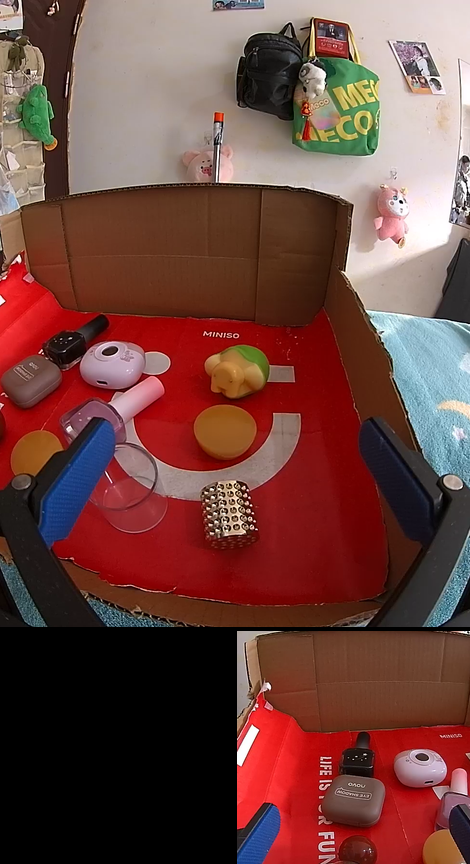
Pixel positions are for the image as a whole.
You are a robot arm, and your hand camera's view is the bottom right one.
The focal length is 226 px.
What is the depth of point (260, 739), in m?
0.219
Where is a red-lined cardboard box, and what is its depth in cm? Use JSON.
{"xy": [299, 766], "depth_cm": 23.5}
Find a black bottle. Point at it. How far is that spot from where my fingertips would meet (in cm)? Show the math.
Where the fingertips would meet: at (362, 802), depth ≈ 13.1 cm
Black bottle: at (358, 759), depth ≈ 22.0 cm
Ahead = object depth - fingertip depth = 22.0 - 13.1 = 8.9 cm
Right of the fingertips ≈ -0.4 cm
Down from the fingertips ≈ -1.9 cm
Total distance = sqrt(ahead^2 + right^2 + down^2) = sqrt(8.9^2 + (-0.4)^2 + (-1.9)^2) = 9.1 cm
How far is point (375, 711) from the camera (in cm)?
29.5
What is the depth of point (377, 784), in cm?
19.1
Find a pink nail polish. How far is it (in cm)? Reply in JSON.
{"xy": [455, 799], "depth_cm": 17.2}
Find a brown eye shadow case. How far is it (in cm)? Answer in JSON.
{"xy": [355, 800], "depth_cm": 17.5}
